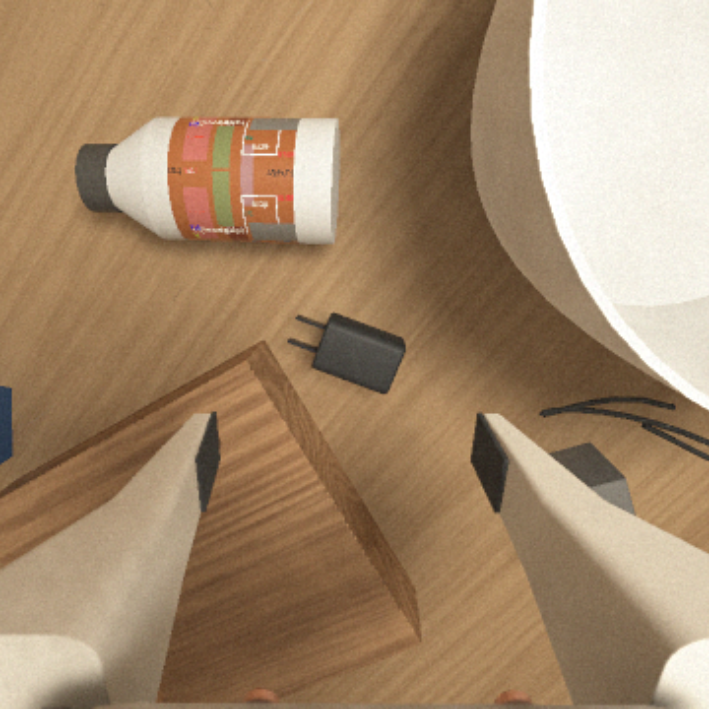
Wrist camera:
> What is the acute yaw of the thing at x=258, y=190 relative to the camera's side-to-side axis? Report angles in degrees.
3
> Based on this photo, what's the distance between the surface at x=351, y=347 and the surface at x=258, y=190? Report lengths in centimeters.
8.5
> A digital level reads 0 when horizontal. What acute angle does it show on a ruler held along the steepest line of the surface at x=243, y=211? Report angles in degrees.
30
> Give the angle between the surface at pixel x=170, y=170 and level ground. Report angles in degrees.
5
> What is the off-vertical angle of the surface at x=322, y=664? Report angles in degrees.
90
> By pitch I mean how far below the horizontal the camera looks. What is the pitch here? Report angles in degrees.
75
